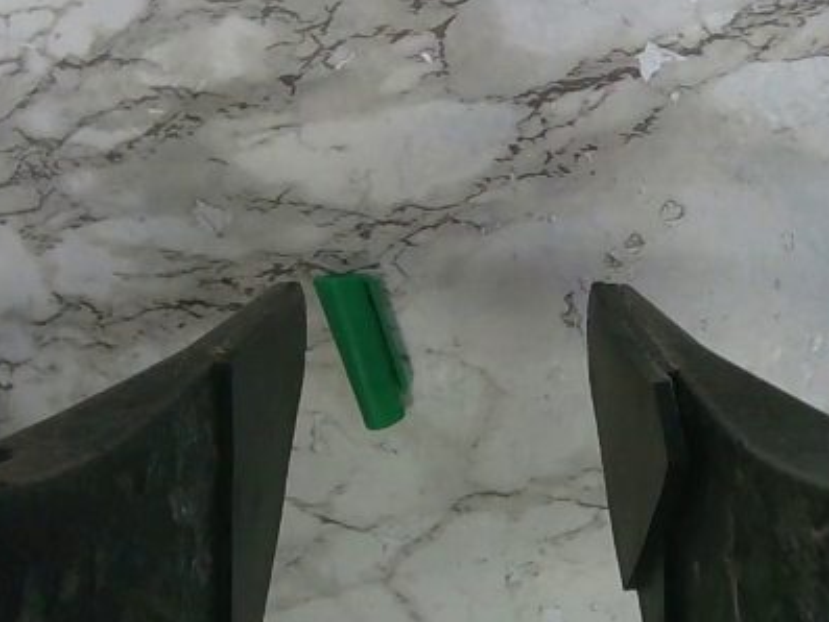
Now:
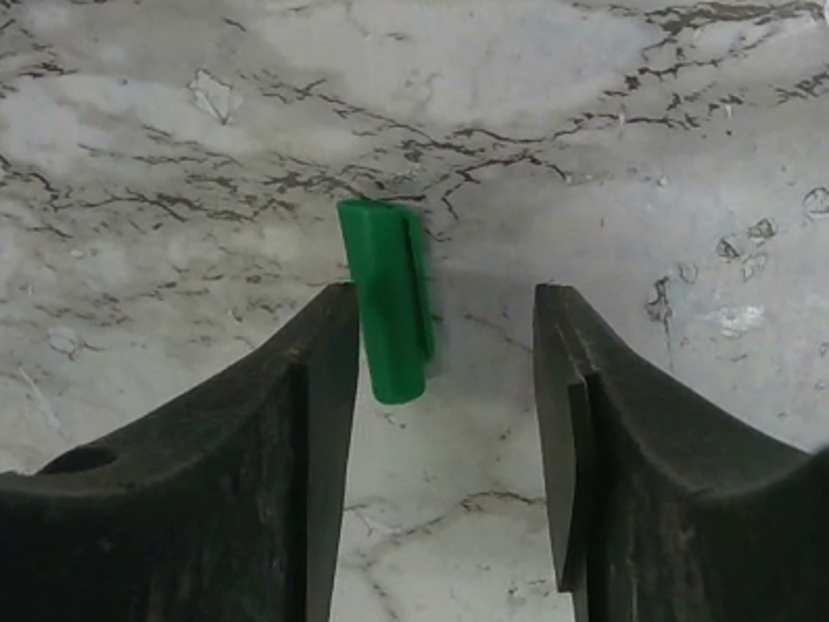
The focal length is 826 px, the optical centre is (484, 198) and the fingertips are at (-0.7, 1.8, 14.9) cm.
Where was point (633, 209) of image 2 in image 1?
[536, 243]
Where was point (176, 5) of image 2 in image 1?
[173, 155]
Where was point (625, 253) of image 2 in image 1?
[537, 278]
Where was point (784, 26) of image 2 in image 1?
[614, 87]
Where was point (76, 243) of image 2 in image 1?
[121, 351]
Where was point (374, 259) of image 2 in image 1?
[347, 317]
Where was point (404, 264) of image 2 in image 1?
[371, 318]
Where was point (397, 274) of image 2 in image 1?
[367, 326]
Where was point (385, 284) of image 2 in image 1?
[358, 336]
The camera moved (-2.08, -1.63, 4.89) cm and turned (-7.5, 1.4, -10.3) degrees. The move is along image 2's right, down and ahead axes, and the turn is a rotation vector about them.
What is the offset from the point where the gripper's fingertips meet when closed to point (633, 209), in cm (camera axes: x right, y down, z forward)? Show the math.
Match in image 1: (536, 243)
Lens distortion: small
With the camera's turn undone = (536, 243) rotated by (7.5, -1.4, 10.3) degrees = (517, 142)
Disparity in x = 517 - 633 = -116 px
Pixels from centre = 517 - 484 = 33 px
Depth = (focal length * move right - pixels from centre * move ahead) / disparity = (826 * (-2.08) - 33 * 4.89) / (-116) = (-1718.08 - 161.37) / (-116) = -1879.45 / (-116) = 16.2 cm
Right of the camera = (x - centre x) * depth / focal length = (633 - 484) * 16.2 / 826 = 2.9 cm
Down from the camera = (y - centre y) * depth / focal length = (209 - 198) * 16.2 / 826 = 0.2 cm
Offset = (right, down, depth) - fingertips = (2.9, 0.2, 16.2) - (-0.7, 1.8, 14.9) = (3.6, -1.6, 1.3) cm
If I closed now, would that point be between the fingertips? no
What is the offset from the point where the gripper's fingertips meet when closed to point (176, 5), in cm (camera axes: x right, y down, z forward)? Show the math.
Match in image 1: (173, 155)
Lens distortion: small
With the camera's turn undone = (173, 155) rotated by (7.5, -1.4, 10.3) degrees = (166, -14)
Disparity in y = -14 - 5 = -19 px
Pixels from centre = -14 - 198 = -212 px
Depth = (focal length * move down - pixels from centre * move ahead) / disparity = (826 * (-1.63) - (-212) * 4.89) / (-19) = (-1346.38 - (-1036.68)) / (-19) = -309.7 / (-19) = 16.3 cm
Right of the camera = (x - centre x) * depth / focal length = (176 - 484) * 16.3 / 826 = -6.1 cm
Down from the camera = (y - centre y) * depth / focal length = (5 - 198) * 16.3 / 826 = -3.8 cm
Offset = (right, down, depth) - fingertips = (-6.1, -3.8, 16.3) - (-0.7, 1.8, 14.9) = (-5.4, -5.6, 1.4) cm
If I closed now, would that point be between the fingertips? no
